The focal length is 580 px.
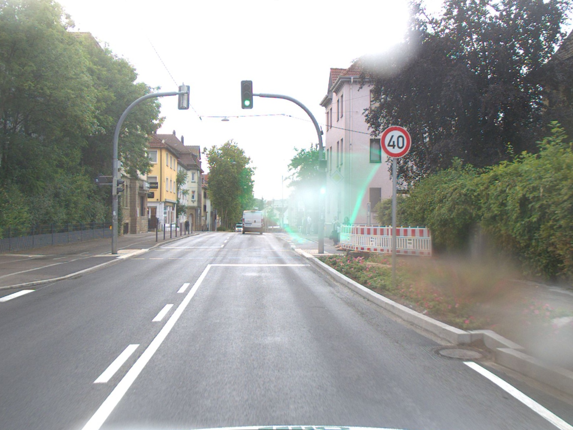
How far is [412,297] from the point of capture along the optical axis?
385 inches

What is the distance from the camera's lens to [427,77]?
21.3 m

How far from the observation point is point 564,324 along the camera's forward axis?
22.4 ft

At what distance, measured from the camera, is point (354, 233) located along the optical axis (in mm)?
23769

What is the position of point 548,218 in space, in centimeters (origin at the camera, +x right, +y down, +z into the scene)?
(541, 7, 1207)

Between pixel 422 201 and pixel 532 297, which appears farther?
pixel 422 201

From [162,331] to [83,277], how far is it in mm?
7154

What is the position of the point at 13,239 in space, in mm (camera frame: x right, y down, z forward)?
(-10853, 935, 22737)

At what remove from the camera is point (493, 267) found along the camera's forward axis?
1621 centimetres

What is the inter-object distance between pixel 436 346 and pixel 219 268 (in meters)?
9.55

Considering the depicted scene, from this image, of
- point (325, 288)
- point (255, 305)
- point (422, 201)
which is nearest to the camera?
point (255, 305)

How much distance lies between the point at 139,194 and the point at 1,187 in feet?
86.3

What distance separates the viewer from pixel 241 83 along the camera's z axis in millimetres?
21948

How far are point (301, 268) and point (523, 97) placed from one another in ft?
34.6

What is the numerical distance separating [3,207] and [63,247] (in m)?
4.05

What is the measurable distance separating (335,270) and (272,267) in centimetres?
230

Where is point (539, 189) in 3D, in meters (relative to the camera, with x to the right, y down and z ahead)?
(5.19, -0.50, 11.99)

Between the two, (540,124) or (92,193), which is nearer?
(540,124)

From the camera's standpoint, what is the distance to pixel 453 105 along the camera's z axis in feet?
71.4

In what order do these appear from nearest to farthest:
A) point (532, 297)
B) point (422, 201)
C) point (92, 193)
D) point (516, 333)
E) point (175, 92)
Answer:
point (516, 333) → point (532, 297) → point (422, 201) → point (175, 92) → point (92, 193)

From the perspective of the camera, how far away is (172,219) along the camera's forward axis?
72135mm

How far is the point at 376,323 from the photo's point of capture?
803cm
